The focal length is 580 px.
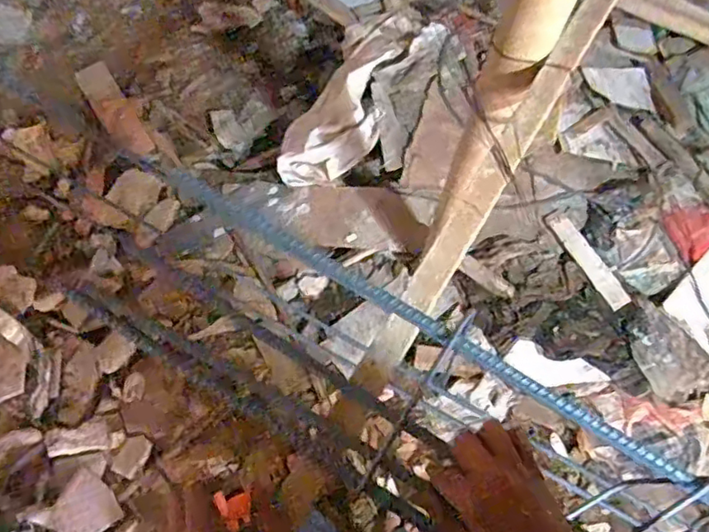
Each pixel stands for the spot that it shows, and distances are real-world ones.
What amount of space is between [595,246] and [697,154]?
0.401m

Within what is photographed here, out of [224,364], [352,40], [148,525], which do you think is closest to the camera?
[148,525]

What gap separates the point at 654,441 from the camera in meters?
1.268

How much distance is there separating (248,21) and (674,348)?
5.033 ft

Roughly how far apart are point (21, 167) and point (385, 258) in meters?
1.090

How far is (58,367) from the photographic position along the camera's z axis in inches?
57.07

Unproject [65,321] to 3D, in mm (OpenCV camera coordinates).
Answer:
(-753, 146, 1492)

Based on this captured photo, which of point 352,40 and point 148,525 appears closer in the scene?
point 148,525

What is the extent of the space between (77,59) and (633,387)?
1.793 m

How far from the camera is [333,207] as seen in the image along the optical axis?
1.524 meters

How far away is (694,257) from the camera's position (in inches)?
53.79

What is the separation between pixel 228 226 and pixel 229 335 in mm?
305

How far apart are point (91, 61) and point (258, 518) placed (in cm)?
142.8

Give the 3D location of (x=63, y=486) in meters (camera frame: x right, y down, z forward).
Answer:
(-0.678, 0.515, 1.325)

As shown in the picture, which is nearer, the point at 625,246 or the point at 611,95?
the point at 625,246

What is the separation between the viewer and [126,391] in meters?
1.435

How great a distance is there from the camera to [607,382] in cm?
129.0

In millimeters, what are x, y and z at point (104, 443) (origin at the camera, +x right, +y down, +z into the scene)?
(-606, 429, 1381)

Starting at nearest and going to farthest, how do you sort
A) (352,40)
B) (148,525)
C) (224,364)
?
(148,525)
(224,364)
(352,40)

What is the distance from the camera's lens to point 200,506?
4.381 ft

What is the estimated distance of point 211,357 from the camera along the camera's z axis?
4.811ft

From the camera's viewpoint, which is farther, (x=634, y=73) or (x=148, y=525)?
(x=634, y=73)

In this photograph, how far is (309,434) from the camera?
4.573 ft
